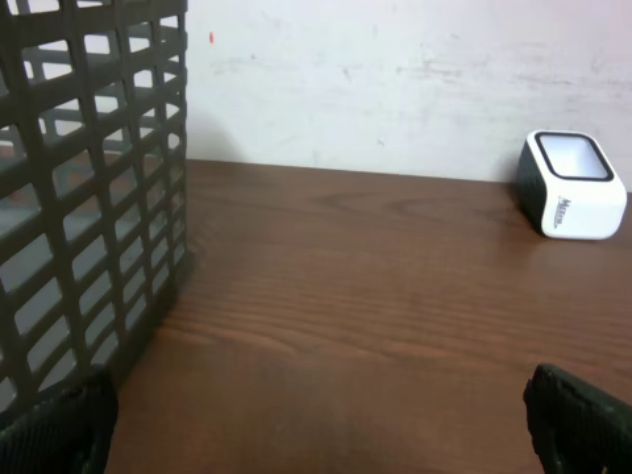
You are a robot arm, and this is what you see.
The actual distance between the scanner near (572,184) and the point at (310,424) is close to 0.365 metres.
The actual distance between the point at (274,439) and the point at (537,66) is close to 0.515 metres.
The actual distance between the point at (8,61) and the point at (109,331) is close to 0.155 metres.
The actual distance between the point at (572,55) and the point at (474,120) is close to 0.129 metres.
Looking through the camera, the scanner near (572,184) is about 0.443 metres away.
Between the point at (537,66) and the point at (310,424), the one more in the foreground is the point at (310,424).
